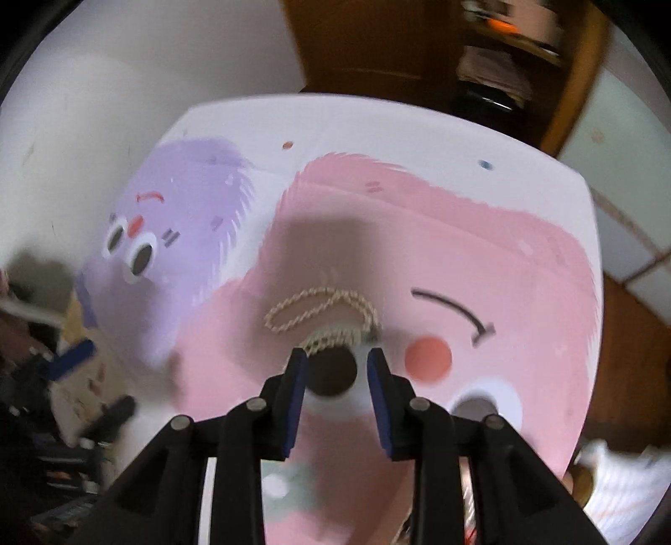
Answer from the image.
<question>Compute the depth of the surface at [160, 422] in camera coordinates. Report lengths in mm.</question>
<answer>173</answer>
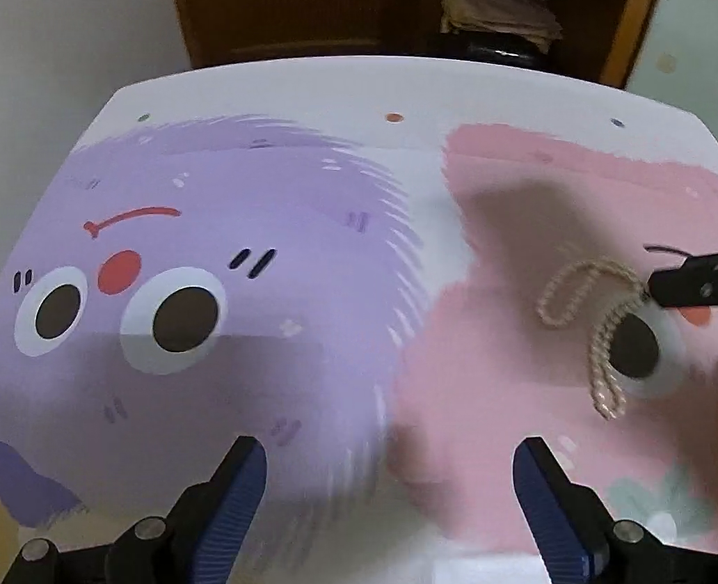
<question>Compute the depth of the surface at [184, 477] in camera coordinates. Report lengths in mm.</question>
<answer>174</answer>
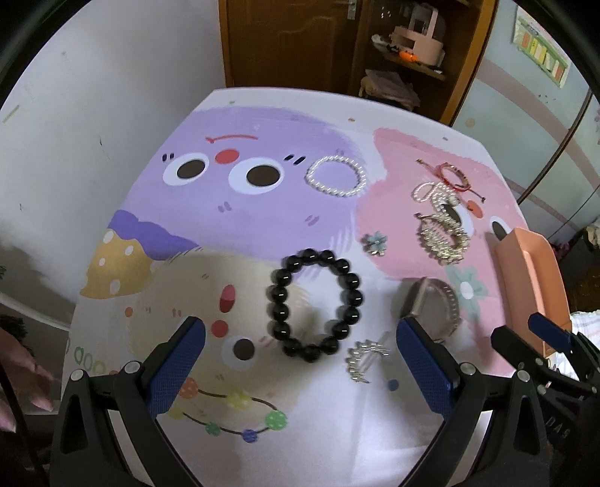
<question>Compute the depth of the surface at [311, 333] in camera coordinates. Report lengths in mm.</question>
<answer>181</answer>
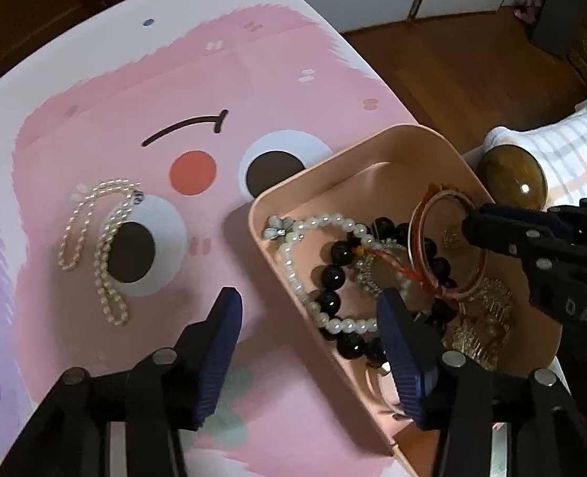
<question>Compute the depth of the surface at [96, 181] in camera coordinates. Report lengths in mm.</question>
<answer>209</answer>
